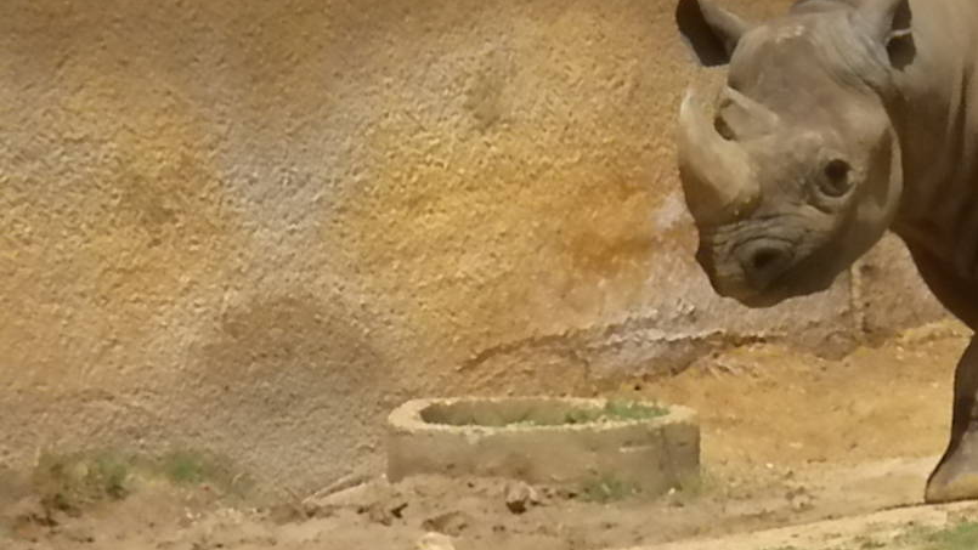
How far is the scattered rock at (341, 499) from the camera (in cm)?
3350.0
